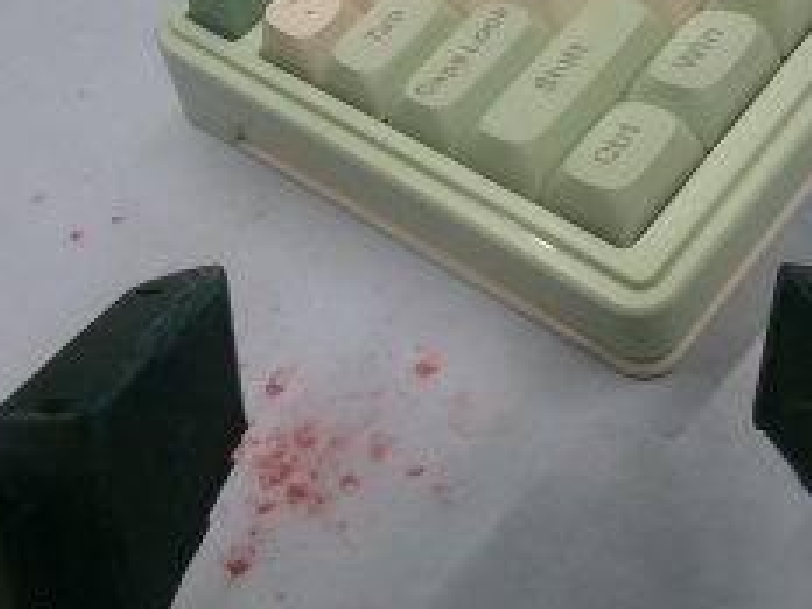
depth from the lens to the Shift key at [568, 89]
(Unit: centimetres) roughly 13.0 centimetres
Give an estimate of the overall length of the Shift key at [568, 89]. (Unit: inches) roughly 1.6 inches
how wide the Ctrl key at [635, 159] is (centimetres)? roughly 1.7 centimetres
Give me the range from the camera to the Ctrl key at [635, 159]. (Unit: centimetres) roughly 12.1 centimetres
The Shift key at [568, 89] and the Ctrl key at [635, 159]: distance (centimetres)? roughly 2.0 centimetres
